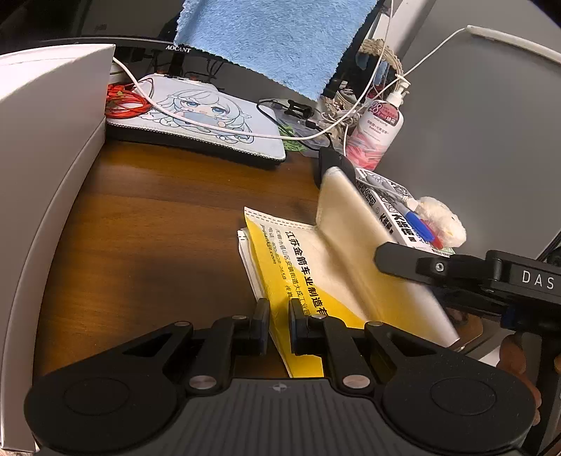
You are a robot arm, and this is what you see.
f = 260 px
the spot at pixel x=479, y=330 distance to camera ... 26.2 cm.
3D dist the spot at pixel x=83, y=112 to the spot at pixel x=131, y=69 ... 28.8 cm.
lens-to-spot at pixel x=131, y=69 distance ... 31.5 cm.
camera-nearest of the spot at pixel x=357, y=299 and the spot at pixel x=190, y=334 ... The spot at pixel x=190, y=334.
the spot at pixel x=237, y=29 depth estimate ... 29.8 cm.
closer: the spot at pixel x=390, y=110 or the spot at pixel x=83, y=112 ... The spot at pixel x=83, y=112.
